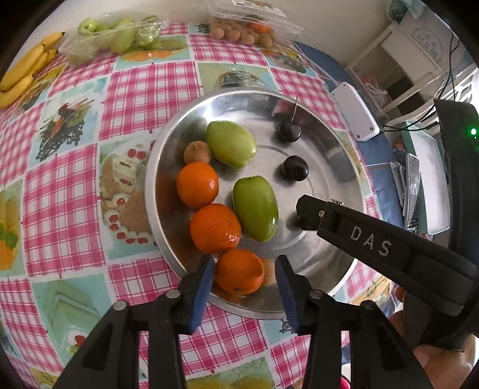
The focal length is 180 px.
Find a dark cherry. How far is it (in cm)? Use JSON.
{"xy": [295, 168], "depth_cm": 17.6}
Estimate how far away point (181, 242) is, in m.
0.131
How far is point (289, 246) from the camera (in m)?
0.179
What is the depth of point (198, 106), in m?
0.143
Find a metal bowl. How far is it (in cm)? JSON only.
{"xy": [260, 109], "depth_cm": 18.6}
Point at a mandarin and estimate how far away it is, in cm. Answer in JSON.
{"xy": [197, 181], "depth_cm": 13.1}
